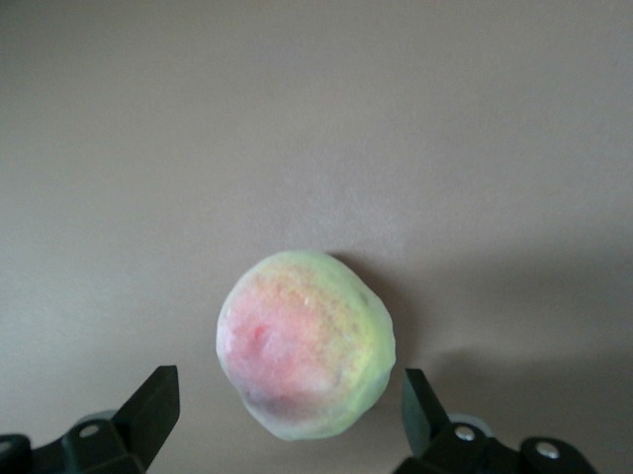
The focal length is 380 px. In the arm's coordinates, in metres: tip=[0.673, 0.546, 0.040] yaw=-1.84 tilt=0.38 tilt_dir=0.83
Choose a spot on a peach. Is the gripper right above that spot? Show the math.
Peach: at (307, 345)
Going straight down, the gripper lands at: (293, 377)
Offset right in the image ~ 0.013 m
Offset up in the image ~ 0.018 m
Image right, in the arm's axes = (cos(yaw), sin(yaw)) = (cos(-1.84), sin(-1.84)) = (-0.266, -0.964)
Image up, in the arm's axes = (-sin(yaw), cos(yaw)) = (0.964, -0.266)
Move = offset right * image right + offset up * image up = 0.013 * (-0.266, -0.964) + 0.018 * (0.964, -0.266) = (0.014, -0.017) m
Target = tip + move = (0.673, 0.546) + (0.014, -0.017) = (0.687, 0.529) m
Length of the move = sqrt(0.014**2 + (-0.017)**2) = 0.022 m
Lined up (within 0.02 m)? 0.022 >= 0.02, so no
